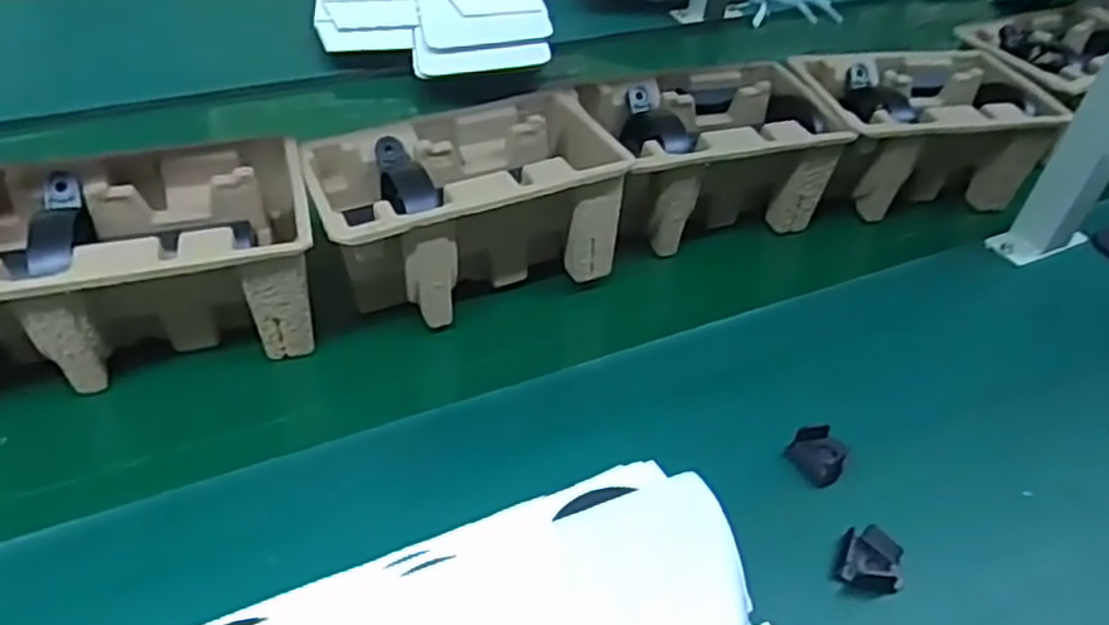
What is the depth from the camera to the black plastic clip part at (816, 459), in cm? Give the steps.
Edges: (796, 431), (839, 476)
Real span parallel to the image plane ≈ 4.1 cm
Span in pixels = √((839 − 796)² + (476 − 431)²) = 62 px
Focal length ≈ 790 px
Depth = focal length × real span ÷ span in pixels = 790 × 4.1 ÷ 62 = 52.2 cm
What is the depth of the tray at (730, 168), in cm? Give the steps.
Edges: (626, 177), (856, 134)
Real span parallel to the image plane ≈ 21.1 cm
Span in pixels = √((856 − 626)² + (177 − 134)²) = 234 px
Depth = focal length × real span ÷ span in pixels = 790 × 21.1 ÷ 234 = 71.2 cm
